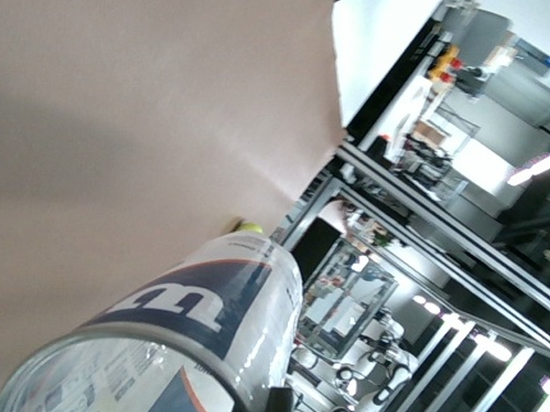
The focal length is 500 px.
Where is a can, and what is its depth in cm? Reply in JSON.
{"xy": [154, 375], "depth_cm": 21.4}
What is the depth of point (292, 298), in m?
0.24
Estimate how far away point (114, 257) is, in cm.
63.2
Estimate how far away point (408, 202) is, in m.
1.40
